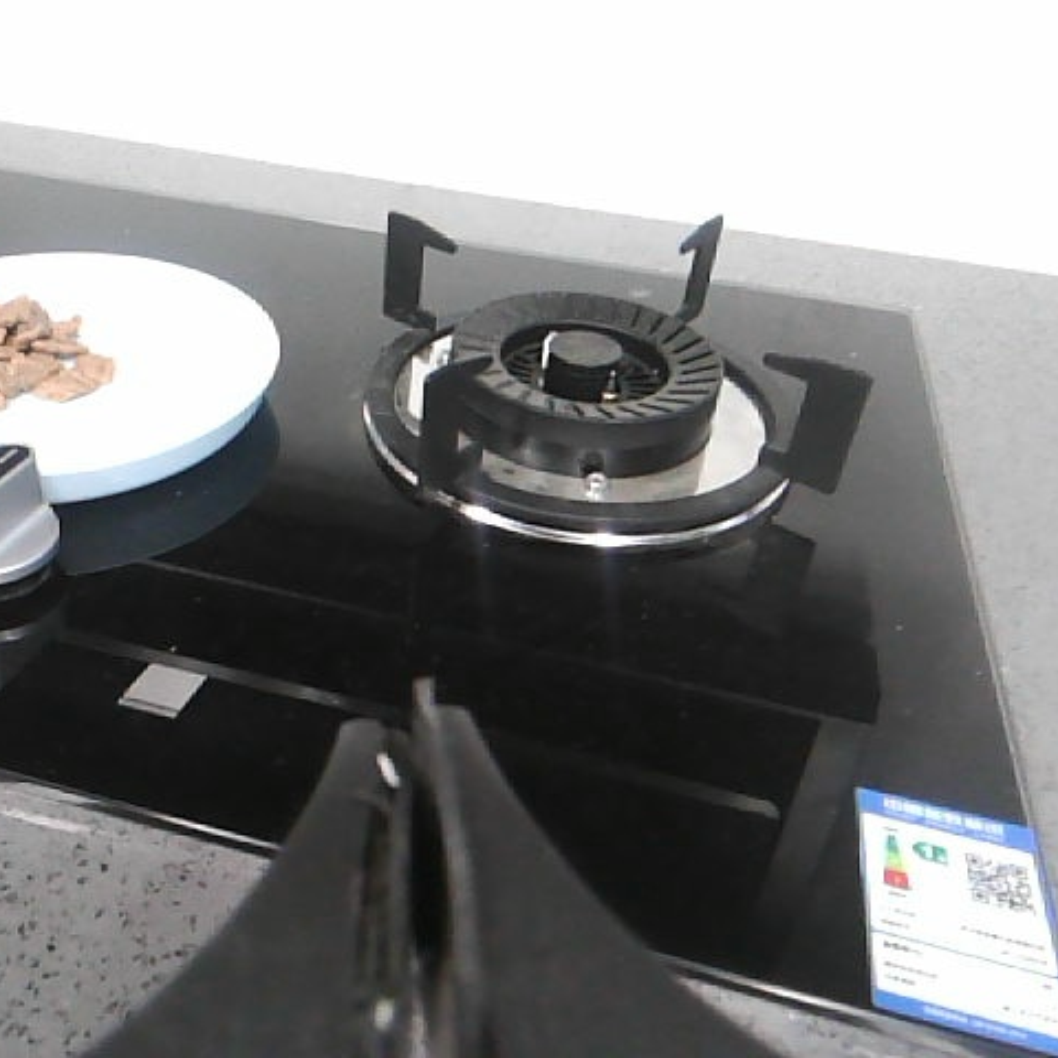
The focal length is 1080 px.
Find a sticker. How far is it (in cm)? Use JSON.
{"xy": [964, 959], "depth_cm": 26.2}
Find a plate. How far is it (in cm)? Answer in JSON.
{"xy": [190, 342], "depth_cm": 48.4}
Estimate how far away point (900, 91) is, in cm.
60.6
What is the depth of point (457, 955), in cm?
7.2
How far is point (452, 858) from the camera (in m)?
0.084
